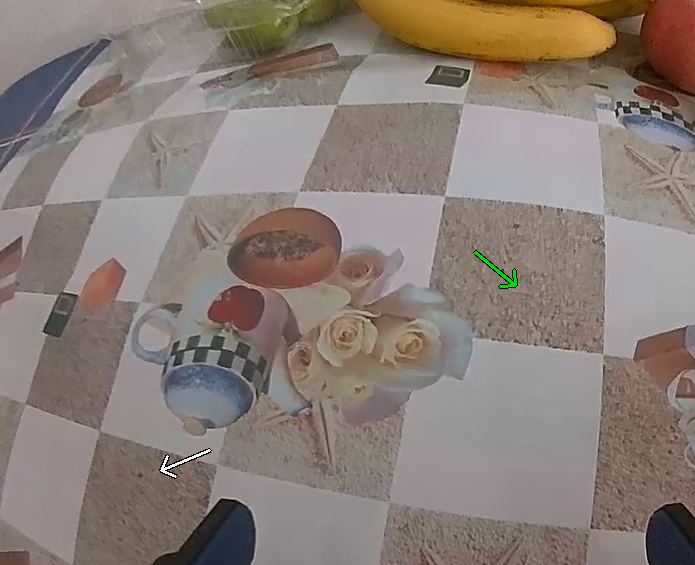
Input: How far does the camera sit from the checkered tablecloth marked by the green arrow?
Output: approx. 16.7 centimeters
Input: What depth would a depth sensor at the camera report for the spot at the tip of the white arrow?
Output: approx. 16.5 centimeters
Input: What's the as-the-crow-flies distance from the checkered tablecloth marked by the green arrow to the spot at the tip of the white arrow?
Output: approx. 15.4 centimeters
